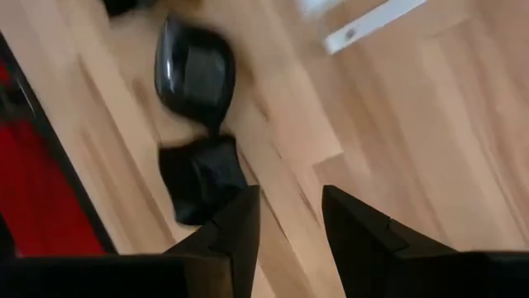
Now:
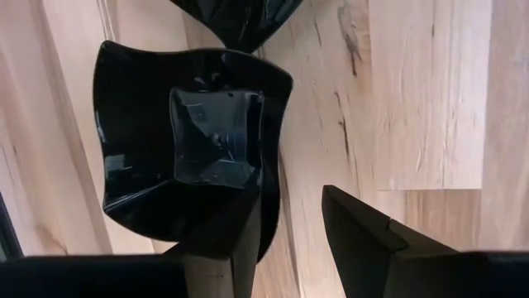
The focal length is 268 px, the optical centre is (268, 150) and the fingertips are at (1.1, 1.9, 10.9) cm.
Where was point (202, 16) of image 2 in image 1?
[195, 119]
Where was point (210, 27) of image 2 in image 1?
[199, 120]
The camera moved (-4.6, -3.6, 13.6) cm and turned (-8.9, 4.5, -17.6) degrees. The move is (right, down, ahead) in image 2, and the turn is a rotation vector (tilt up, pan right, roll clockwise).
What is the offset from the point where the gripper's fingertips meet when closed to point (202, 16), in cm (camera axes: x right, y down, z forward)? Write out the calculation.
Same point in image 1: (195, 119)
Lens distortion: small
Without the rotation = (195, 119) rotated by (8.9, -4.5, 17.6) degrees = (189, 49)
Parallax in y = 49 - 16 = 33 px
Pixels from centre = 49 - 150 = -101 px
Depth = (focal length * move down - pixels from centre * move ahead) / parallax = (268 * (-3.6) - (-101) * 13.6) / 33 = (-964.8 - (-1373.6)) / 33 = 408.8 / 33 = 12.4 cm
Right of the camera = (x - centre x) * depth / focal length = (202 - 268) * 12.4 / 268 = -3.1 cm
Down from the camera = (y - centre y) * depth / focal length = (16 - 150) * 12.4 / 268 = -6.2 cm
Offset = (right, down, depth) - fingertips = (-3.1, -6.2, 12.4) - (1.1, 1.9, 10.9) = (-4.2, -8.1, 1.5) cm
Between the fingers? no
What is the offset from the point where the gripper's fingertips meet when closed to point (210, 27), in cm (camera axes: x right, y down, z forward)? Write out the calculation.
Same point in image 1: (199, 120)
Lens distortion: small, but the point shifts too little to triangulate reliably
Depth: about 11.7 cm
Right of the camera = (x - centre x) * depth / focal length = (210 - 268) * 11.7 / 268 = -2.5 cm
Down from the camera = (y - centre y) * depth / focal length = (27 - 150) * 11.7 / 268 = -5.4 cm
Offset = (right, down, depth) - fingertips = (-2.5, -5.4, 11.7) - (1.1, 1.9, 10.9) = (-3.6, -7.3, 0.8) cm
Between the fingers? no
